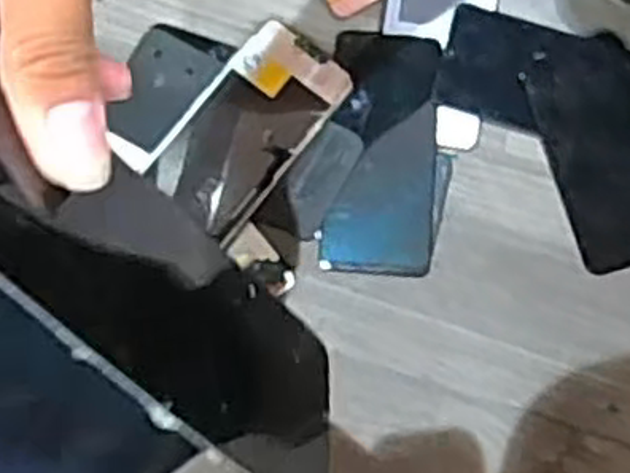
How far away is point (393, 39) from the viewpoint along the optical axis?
2.189 feet

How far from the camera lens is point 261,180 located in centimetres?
65.7

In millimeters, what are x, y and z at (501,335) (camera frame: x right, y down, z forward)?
(115, 60, 643)

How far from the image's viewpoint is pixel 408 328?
25.48 inches

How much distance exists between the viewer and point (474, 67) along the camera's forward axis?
65.8 cm

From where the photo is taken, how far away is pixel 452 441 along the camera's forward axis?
0.634 meters

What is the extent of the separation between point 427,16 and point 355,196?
0.128 metres

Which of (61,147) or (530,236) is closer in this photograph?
(61,147)

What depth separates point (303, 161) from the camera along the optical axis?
2.159 ft

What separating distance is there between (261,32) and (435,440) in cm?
27.6

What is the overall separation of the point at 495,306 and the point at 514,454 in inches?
3.48

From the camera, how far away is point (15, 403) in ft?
0.896

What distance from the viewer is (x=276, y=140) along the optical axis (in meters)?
0.658

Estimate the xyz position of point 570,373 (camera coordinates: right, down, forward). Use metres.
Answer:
(0.155, 0.083, 0.636)

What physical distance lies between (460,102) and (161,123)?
190 millimetres

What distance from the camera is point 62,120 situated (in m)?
0.257

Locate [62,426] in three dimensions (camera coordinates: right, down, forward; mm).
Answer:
(-65, 48, 277)

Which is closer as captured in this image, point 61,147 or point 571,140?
point 61,147

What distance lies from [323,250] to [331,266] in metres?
0.011

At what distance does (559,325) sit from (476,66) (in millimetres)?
171
